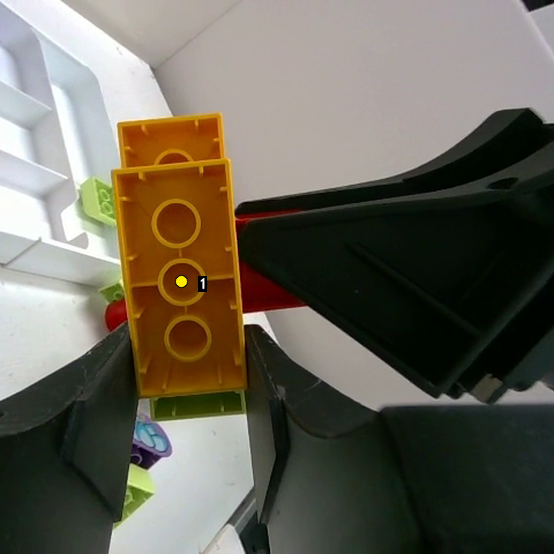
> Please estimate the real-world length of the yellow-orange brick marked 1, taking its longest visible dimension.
Maybe 6.3 cm.
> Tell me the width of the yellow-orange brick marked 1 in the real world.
Around 3.2 cm across.
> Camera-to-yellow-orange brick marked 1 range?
Roughly 12.7 cm from the viewpoint.
